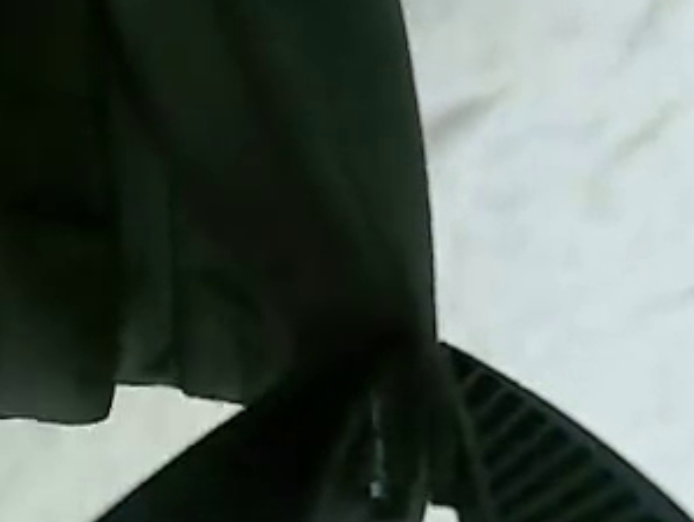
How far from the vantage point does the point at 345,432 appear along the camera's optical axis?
0.392ft

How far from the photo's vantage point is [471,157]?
0.186 metres

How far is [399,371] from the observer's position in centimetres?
13.5

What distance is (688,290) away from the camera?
7.59 inches

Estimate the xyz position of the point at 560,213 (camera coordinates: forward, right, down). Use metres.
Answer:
(0.189, 0.039, -0.009)

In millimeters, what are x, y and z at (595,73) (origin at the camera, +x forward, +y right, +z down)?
(182, 44, -33)

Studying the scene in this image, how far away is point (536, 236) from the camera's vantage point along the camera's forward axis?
19.0 cm

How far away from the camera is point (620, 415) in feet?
0.653

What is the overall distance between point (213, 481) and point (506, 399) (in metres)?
0.036

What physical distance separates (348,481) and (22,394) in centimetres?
8.3

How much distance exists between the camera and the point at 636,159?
18.6 cm

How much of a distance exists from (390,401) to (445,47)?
0.075 metres

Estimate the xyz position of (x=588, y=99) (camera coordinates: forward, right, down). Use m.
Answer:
(0.183, 0.043, -0.029)

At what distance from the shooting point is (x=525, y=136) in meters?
0.185

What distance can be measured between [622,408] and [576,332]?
0.019 metres

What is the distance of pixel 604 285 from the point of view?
192 mm
